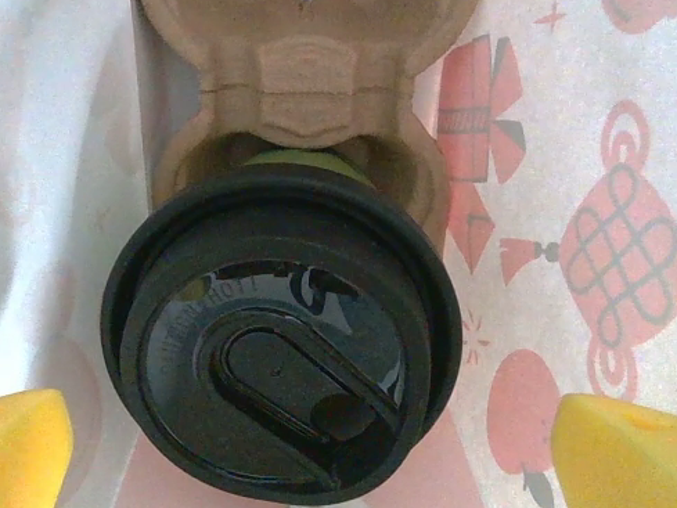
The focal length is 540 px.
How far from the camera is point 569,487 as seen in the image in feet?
0.304

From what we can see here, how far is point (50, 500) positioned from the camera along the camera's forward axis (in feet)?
0.290

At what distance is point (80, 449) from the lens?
0.129 meters

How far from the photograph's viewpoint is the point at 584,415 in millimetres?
87

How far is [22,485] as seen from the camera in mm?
79

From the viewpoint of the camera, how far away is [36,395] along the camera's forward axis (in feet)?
0.276

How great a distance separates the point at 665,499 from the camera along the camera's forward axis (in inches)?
2.74

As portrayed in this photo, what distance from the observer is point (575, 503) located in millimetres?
91
